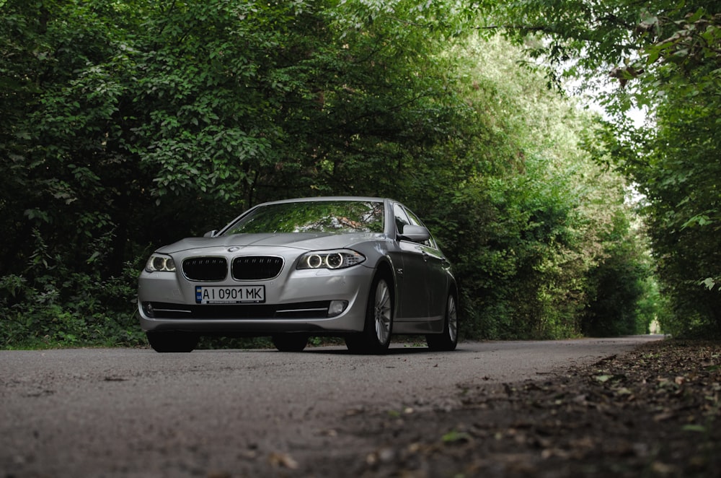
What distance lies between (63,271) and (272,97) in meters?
4.89

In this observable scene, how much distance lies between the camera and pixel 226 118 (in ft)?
48.1

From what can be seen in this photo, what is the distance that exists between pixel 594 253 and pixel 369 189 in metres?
22.8

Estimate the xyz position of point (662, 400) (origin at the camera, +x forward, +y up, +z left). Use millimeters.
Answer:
(4656, -822, -1542)

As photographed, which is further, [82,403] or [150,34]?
[150,34]

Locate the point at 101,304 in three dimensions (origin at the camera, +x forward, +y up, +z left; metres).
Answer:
(14.16, -1.01, 4.02)

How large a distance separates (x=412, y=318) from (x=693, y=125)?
8223mm

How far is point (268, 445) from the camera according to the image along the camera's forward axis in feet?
11.2

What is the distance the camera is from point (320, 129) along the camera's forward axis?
18.5 m

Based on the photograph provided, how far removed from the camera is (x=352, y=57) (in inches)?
736

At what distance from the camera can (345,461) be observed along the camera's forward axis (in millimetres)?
3115

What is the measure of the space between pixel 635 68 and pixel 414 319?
3.69 metres

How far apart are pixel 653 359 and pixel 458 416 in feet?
18.2

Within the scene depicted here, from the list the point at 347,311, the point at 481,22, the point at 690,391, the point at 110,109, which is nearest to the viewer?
the point at 690,391

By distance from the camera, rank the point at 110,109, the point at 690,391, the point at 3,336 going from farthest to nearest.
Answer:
1. the point at 110,109
2. the point at 3,336
3. the point at 690,391

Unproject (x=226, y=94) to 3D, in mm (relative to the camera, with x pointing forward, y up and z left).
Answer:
(14602, 2300, 2150)

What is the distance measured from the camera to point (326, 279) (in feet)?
27.7

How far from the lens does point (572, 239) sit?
33.4m

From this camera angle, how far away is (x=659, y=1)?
13.7m

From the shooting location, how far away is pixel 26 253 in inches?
582

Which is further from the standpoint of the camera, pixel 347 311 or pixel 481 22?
pixel 481 22

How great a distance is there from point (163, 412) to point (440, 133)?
49.8ft

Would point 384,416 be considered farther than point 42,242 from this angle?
No
